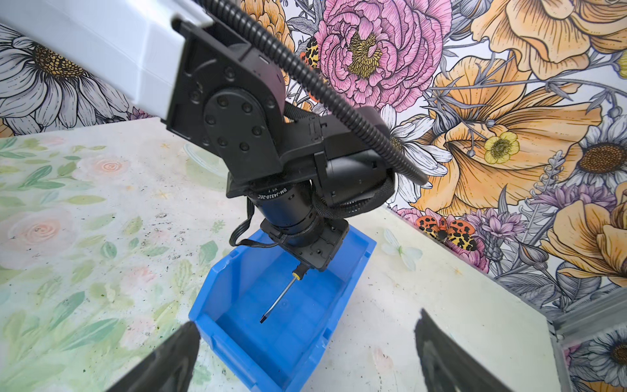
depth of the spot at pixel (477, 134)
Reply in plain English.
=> Along the camera's viewing axis, the spot at pixel (477, 134) is 48.7 cm out.
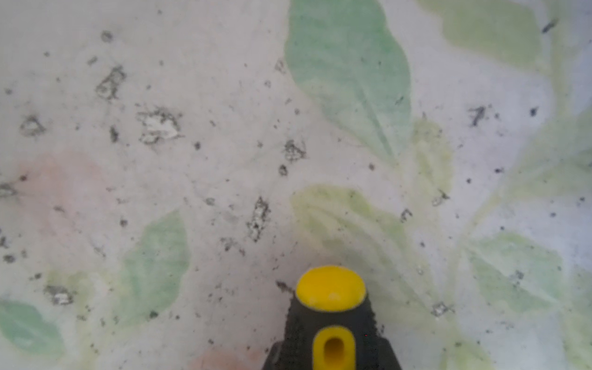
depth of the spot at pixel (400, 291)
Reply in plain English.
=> Along the camera's viewing axis, the spot at pixel (400, 291) is 9.5 cm out.
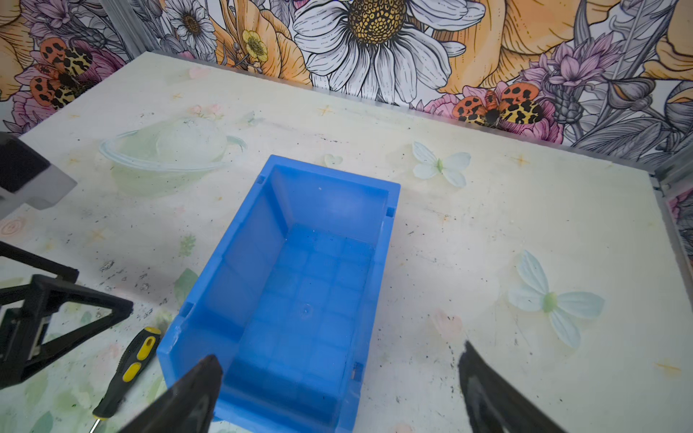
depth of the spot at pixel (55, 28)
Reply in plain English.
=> Along the camera's viewing axis, the spot at pixel (55, 28) is 52.0 cm out.
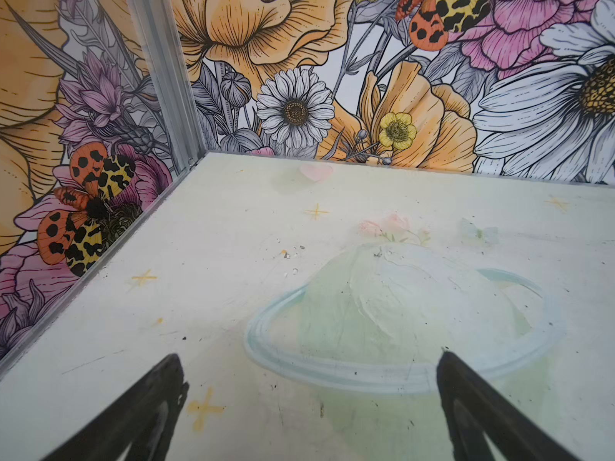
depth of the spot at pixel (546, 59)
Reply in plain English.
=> Along the camera's viewing axis, the spot at pixel (546, 59) is 32.4 cm out.
